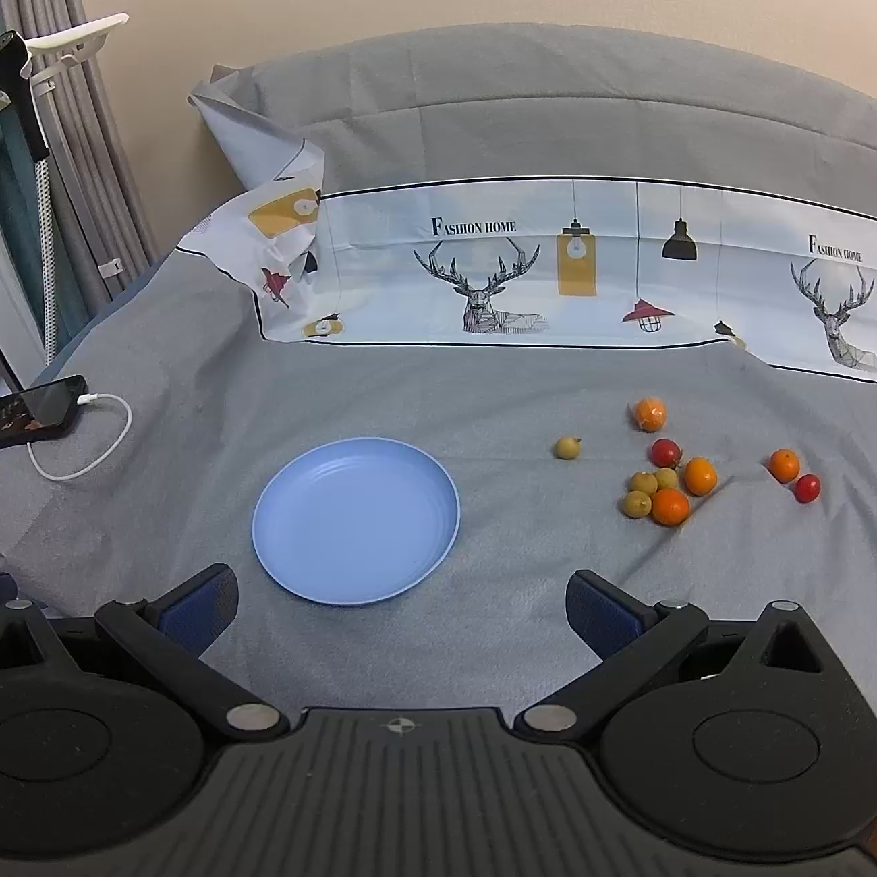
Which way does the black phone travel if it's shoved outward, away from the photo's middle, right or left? Left.
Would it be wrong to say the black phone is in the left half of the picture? No.
